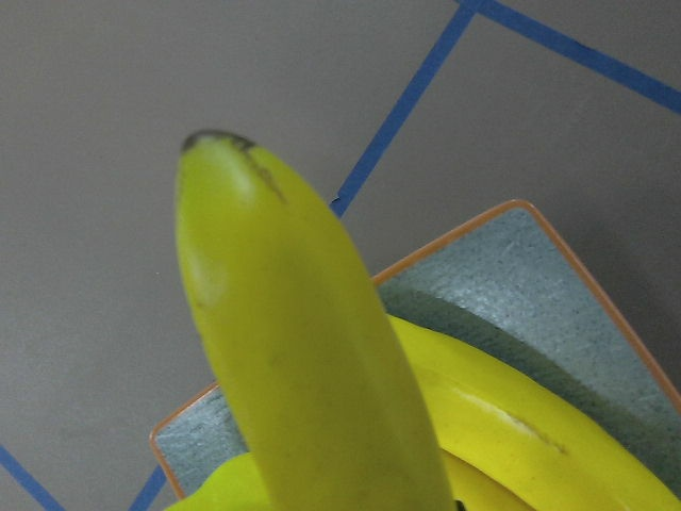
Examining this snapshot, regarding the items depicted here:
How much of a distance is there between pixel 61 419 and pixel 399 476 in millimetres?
292

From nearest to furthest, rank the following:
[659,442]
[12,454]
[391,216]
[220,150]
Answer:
1. [220,150]
2. [659,442]
3. [391,216]
4. [12,454]

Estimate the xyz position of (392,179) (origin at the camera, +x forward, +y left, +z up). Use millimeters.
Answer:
(284, -30, 45)

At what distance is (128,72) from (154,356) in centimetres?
18.9

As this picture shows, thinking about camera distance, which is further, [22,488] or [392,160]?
[22,488]

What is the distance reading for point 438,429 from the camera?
198 millimetres

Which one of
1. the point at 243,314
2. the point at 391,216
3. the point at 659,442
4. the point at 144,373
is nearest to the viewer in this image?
the point at 243,314

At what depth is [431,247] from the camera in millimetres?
216

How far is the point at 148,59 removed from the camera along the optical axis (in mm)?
328

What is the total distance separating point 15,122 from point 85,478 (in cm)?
25.1

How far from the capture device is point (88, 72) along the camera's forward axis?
339mm

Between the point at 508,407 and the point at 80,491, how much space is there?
0.931ft

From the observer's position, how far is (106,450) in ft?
1.043

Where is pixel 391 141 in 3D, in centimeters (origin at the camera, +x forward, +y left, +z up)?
(28.5, -2.9, 6.7)

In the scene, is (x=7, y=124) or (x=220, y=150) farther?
(x=7, y=124)

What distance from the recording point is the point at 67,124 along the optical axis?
1.118 ft

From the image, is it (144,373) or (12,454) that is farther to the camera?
(12,454)

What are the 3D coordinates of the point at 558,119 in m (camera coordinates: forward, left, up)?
(0.264, -0.116, 0.074)

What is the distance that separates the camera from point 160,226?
31.8 cm

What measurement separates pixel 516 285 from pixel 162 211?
22.3cm

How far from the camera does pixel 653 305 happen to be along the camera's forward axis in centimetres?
24.7

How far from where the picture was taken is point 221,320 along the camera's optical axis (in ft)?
0.389

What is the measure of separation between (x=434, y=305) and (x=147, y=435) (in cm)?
20.9
